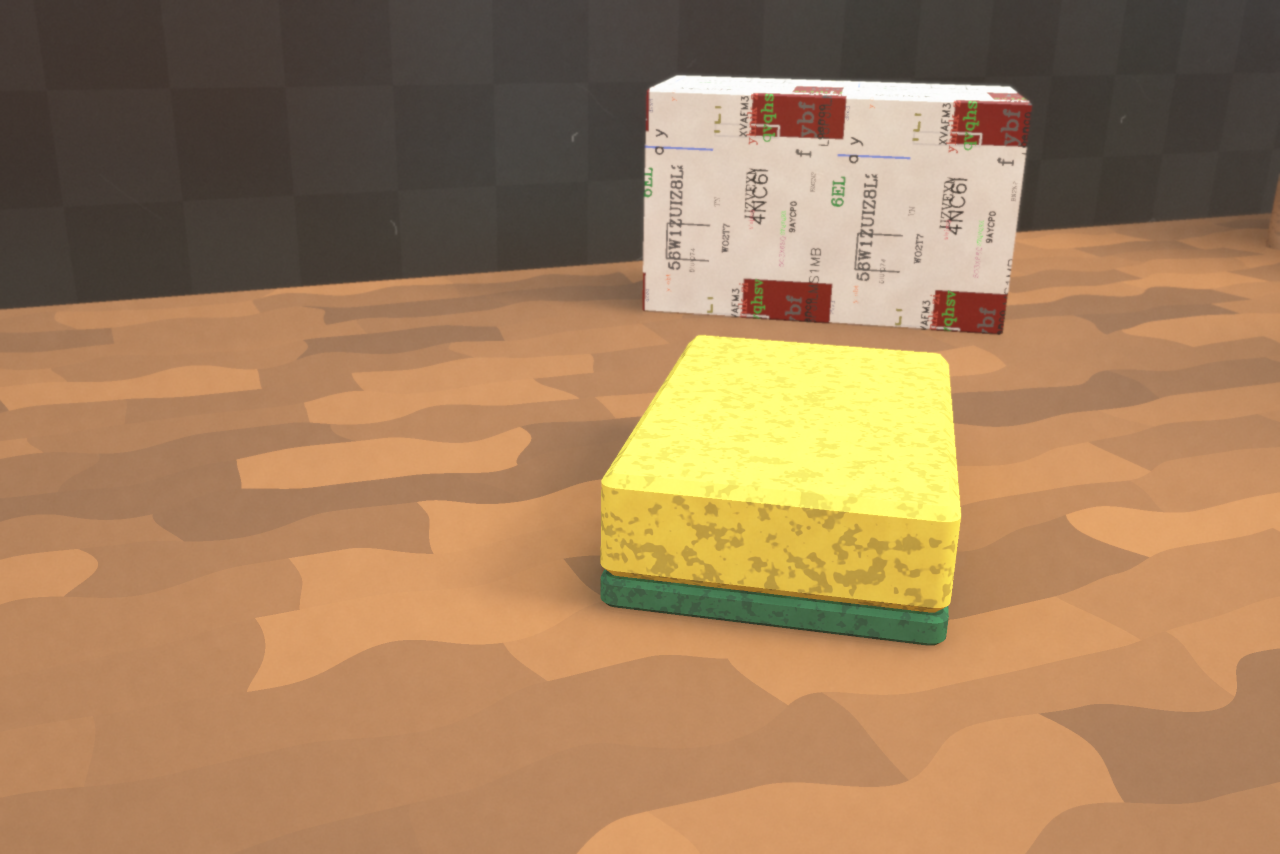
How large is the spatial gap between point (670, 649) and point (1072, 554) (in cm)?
9.3

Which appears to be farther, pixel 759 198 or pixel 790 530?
pixel 759 198

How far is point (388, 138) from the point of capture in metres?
0.554

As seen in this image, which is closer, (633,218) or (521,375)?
(521,375)

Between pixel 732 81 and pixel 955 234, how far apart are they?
3.94 inches

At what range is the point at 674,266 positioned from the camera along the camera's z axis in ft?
1.363

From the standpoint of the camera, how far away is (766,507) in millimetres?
209

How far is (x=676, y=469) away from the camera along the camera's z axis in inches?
8.58

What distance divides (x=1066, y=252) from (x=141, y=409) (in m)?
0.391

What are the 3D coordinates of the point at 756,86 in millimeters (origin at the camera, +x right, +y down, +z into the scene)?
(40, -116, 414)

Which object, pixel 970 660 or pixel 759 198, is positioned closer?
pixel 970 660

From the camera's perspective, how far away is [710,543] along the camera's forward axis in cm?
21.4

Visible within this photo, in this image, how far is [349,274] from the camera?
1.861ft

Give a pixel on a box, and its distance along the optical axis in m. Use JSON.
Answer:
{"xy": [833, 201], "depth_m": 0.399}

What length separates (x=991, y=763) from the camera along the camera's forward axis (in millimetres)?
181

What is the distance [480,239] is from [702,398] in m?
0.354

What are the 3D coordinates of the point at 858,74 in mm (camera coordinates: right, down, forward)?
(116, -186, 641)

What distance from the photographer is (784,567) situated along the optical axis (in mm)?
213
